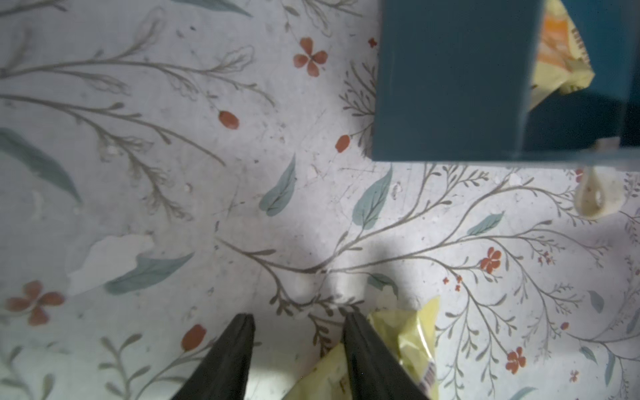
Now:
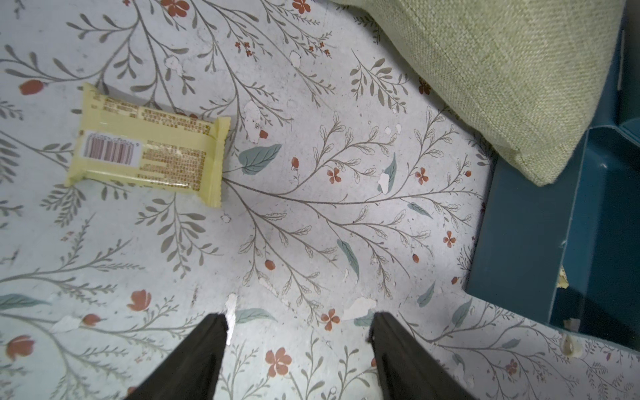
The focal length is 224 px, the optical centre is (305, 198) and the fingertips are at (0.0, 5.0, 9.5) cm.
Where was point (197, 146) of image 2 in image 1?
out of view
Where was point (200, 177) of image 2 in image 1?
out of view
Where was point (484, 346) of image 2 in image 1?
[432, 244]
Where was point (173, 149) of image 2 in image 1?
out of view
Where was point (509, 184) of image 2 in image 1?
out of view
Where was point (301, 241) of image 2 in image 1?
out of view
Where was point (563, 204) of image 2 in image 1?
out of view
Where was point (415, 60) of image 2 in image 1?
out of view
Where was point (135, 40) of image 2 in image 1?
out of view
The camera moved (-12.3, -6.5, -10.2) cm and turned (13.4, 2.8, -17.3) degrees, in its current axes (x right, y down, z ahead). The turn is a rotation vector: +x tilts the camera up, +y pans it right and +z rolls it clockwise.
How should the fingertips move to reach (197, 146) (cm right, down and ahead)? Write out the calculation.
Same point in image 1: out of view, so can't triangulate
Estimated depth: about 13.2 cm
Right of the camera: about -6.3 cm
Down from the camera: about -2.9 cm
From the fingertips = (right, down, depth) - fingertips = (-6.3, -2.9, 13.2) - (0.0, 5.0, 9.5) = (-6.3, -7.9, 3.7) cm
Is that point where the fingertips would close? no
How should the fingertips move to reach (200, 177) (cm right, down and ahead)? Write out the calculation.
Same point in image 1: out of view, so can't triangulate
Estimated depth: about 13.3 cm
Right of the camera: about -6.2 cm
Down from the camera: about -1.1 cm
From the fingertips = (right, down, depth) - fingertips = (-6.2, -1.1, 13.3) - (0.0, 5.0, 9.5) = (-6.2, -6.1, 3.8) cm
Is that point where the fingertips would close? no
